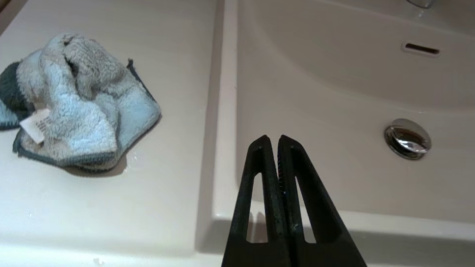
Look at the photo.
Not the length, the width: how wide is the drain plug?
63 mm
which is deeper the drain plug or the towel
the drain plug
